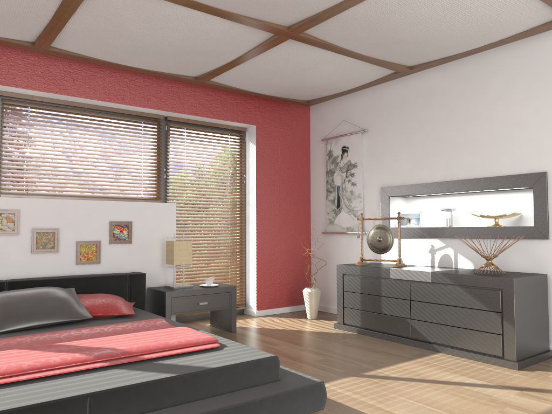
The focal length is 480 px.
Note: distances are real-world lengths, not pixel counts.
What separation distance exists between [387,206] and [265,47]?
6.64ft

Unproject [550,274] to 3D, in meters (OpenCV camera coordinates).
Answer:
(2.05, 0.50, 3.57)

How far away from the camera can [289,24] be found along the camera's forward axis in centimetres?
339

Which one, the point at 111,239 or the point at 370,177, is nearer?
the point at 111,239

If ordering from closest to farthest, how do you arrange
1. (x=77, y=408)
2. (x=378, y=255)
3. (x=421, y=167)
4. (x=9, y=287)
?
1. (x=77, y=408)
2. (x=9, y=287)
3. (x=421, y=167)
4. (x=378, y=255)

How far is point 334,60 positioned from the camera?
13.1ft

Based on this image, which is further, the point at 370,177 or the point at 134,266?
the point at 370,177

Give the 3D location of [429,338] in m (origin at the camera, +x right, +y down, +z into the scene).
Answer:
(1.20, 1.03, 3.74)

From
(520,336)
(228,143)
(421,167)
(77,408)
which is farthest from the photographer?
(228,143)

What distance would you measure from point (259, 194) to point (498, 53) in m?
2.69

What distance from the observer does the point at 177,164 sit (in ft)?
16.2

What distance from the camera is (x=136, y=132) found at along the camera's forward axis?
466 centimetres

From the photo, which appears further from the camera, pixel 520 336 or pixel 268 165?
pixel 268 165

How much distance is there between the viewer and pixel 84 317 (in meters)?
3.25

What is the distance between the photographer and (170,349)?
94.9 inches

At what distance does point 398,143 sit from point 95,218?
115 inches

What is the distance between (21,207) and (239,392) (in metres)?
2.56

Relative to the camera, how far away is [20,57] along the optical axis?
391 centimetres

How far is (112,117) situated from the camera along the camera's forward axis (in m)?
4.59

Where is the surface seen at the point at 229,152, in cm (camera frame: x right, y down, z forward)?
(-52, -62, 537)

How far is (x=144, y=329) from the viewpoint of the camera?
2.90 m

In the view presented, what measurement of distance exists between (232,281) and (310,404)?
3.02 meters

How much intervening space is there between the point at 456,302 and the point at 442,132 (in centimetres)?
159
